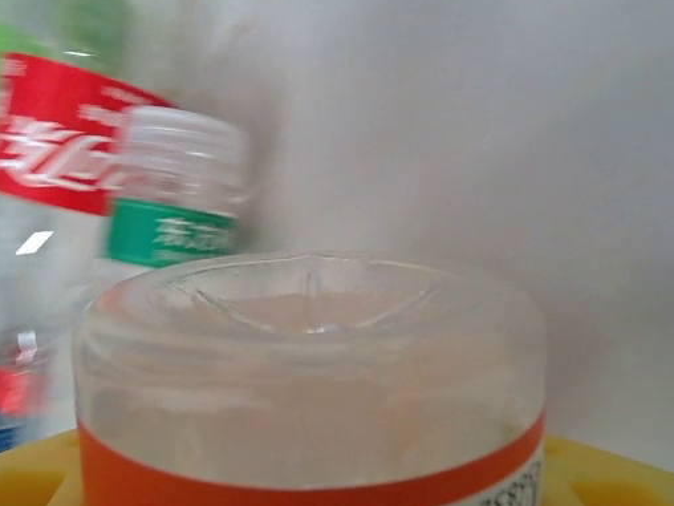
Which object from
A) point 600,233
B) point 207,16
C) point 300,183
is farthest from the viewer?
point 207,16

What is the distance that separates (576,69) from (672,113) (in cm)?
2.5

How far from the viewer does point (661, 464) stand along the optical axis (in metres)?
0.118

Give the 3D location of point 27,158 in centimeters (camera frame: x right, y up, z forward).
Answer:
(-9.9, 3.0, 16.1)

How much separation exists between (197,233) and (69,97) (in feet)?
0.205

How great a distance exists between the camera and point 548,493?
6.9 centimetres

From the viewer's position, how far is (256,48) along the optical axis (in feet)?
0.629

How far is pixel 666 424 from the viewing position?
4.67 inches

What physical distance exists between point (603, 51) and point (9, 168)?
0.175m

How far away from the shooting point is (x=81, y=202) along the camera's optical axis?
165mm

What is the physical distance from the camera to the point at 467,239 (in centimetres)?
14.6

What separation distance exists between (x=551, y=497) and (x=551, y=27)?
11.9 cm

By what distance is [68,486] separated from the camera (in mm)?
66

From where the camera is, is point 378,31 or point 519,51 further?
point 378,31

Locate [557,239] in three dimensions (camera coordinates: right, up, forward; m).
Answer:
(0.055, 0.003, 0.134)

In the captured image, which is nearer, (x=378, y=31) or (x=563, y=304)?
(x=563, y=304)

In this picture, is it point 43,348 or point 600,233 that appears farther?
point 43,348

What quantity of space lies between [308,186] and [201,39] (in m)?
0.085

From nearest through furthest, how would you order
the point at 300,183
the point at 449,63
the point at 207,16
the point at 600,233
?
the point at 600,233
the point at 449,63
the point at 300,183
the point at 207,16

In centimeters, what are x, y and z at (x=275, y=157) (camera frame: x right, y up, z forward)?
(-2.2, 3.3, 18.3)

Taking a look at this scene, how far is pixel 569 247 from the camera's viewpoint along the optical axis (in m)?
0.132

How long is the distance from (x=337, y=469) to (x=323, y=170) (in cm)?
12.8

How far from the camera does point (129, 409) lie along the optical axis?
59 mm
